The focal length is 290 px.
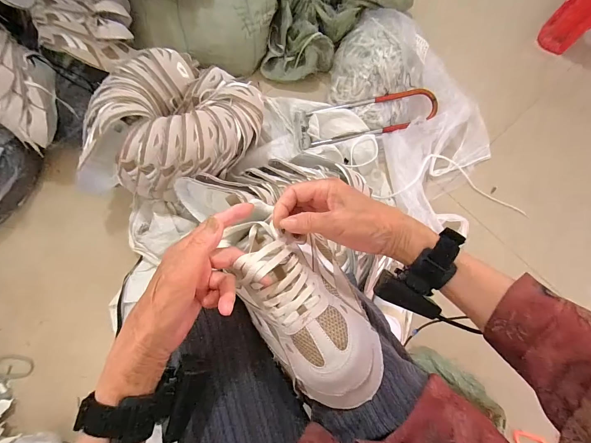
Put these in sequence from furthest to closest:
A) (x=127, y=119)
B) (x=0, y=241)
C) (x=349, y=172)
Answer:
1. (x=0, y=241)
2. (x=127, y=119)
3. (x=349, y=172)

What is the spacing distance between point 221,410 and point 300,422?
10.1cm

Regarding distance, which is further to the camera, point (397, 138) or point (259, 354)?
point (397, 138)

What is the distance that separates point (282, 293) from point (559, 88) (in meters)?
1.034

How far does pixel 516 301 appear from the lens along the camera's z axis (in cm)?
24.3

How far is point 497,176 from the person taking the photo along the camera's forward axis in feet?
2.975

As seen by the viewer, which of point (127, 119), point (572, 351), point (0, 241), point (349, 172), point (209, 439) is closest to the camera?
point (572, 351)

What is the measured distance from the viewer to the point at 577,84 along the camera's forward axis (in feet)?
2.577

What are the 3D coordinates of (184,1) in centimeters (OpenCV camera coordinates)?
(-29.3, -58.4, 80.4)

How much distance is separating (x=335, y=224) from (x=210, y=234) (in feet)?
0.385

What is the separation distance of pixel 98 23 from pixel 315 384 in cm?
97.5

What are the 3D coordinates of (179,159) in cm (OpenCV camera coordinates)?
(-26.3, -13.9, 68.2)

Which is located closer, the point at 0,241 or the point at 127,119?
the point at 127,119

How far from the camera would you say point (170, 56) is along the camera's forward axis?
77.0cm

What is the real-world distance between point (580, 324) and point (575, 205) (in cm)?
78.7

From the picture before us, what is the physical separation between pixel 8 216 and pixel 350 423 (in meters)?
1.026

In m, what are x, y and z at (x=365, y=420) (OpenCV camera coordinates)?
(0.076, 0.214, 0.306)

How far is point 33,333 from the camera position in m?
0.769

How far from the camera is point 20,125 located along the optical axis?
0.776 meters

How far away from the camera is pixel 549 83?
2.764 ft

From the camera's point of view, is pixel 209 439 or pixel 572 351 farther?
pixel 209 439

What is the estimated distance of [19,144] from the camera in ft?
2.656

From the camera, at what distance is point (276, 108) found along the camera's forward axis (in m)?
0.888
